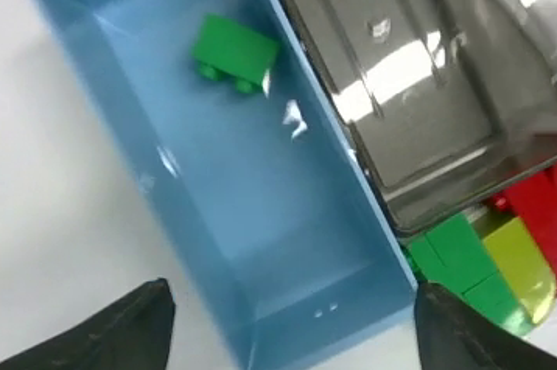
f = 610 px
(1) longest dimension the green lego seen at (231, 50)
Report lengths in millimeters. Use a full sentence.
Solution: The real-world length of the green lego seen at (231, 50) comes to approximately 31 millimeters.
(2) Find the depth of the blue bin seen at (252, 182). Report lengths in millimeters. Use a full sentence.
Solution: The camera sees the blue bin seen at (252, 182) at a depth of 282 millimeters.
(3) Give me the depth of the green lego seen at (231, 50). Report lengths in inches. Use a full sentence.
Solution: The green lego seen at (231, 50) appears at a camera distance of 9.5 inches.
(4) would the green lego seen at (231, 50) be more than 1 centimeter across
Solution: yep
